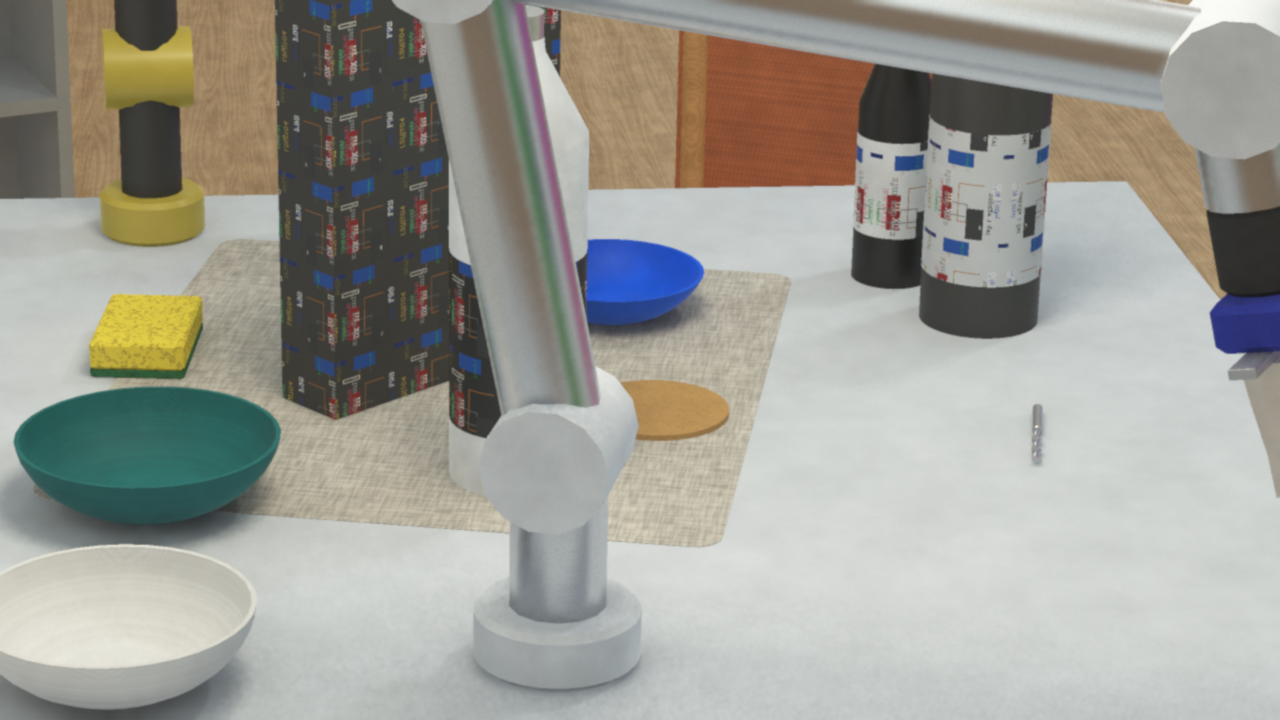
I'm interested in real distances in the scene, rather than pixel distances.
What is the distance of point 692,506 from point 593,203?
60.9 centimetres

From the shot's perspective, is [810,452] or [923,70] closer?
[923,70]

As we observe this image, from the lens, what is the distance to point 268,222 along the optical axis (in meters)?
2.631

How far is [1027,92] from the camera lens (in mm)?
2360

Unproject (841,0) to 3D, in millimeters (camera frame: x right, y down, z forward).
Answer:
(105, -187, 1731)

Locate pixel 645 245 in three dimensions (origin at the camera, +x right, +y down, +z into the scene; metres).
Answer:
(0.004, -0.086, 2.505)

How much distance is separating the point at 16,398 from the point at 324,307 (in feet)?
0.753

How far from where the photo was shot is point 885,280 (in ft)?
8.253

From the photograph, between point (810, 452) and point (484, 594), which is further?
point (810, 452)

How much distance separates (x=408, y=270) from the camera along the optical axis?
89.05 inches

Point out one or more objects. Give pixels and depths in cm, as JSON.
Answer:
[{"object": "bottle", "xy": [891, 178], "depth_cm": 248.6}]

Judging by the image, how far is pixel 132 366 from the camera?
2310mm

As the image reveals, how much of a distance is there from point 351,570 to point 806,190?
817mm

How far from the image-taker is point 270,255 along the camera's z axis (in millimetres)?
2557

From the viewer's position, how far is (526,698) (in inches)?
73.84

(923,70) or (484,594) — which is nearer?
(923,70)

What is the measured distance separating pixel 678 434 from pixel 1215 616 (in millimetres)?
410

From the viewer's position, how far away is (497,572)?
79.96 inches
